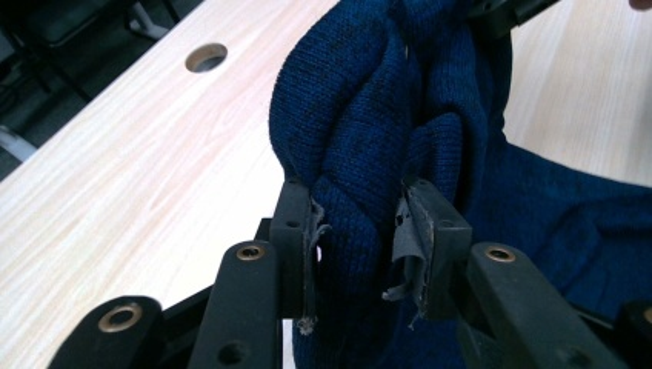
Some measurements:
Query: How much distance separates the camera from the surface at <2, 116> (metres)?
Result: 1.486
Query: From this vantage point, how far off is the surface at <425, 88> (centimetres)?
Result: 12.4
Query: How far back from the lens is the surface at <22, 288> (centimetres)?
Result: 25.6
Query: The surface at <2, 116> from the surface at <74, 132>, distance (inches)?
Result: 65.5
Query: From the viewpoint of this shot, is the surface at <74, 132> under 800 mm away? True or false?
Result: True.
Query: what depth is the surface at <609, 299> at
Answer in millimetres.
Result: 189
